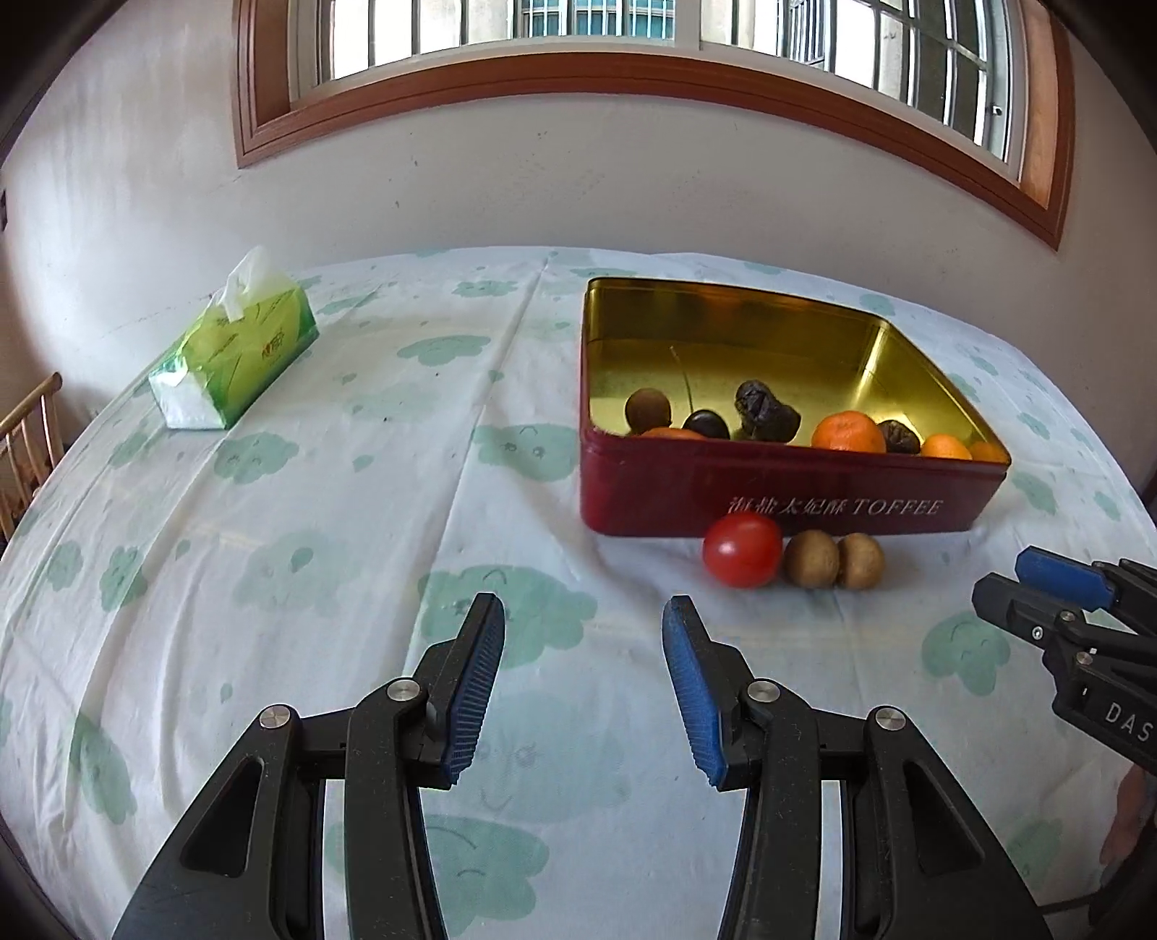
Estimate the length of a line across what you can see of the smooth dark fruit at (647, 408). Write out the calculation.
Actual size ~ 2.4 cm
Edge pixels: (625, 415), (669, 403)
Size in pixels = sqrt((669 - 625)**2 + (415 - 403)**2) = 46 px
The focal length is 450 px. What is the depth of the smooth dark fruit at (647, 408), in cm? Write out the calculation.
Depth = focal length * actual size / size in pixels = 450 * 2.4 / 46 = 23.5 cm
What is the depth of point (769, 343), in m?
0.31
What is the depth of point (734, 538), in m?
0.15
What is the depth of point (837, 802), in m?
0.10
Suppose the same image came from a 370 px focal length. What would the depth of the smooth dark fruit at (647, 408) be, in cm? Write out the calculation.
Depth = focal length * actual size / size in pixels = 370 * 2.4 / 46 = 19.3 cm
